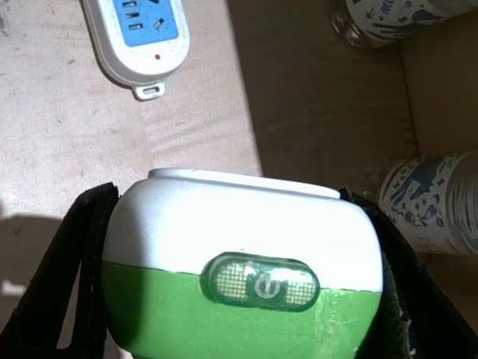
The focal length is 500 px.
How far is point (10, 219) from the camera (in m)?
0.279
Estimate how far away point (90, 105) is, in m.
0.299
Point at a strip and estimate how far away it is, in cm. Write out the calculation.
Pixel: (134, 9)
Edges: (87, 25), (180, 0)
Span in the image = √((180 - 87)² + (25 - 0)²) = 96 px
Real span ≈ 5.6 cm
Distance = focal length × real span / span in the image = 500 × 5.6 / 96 = 29.2 cm
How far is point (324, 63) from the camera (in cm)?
37.0
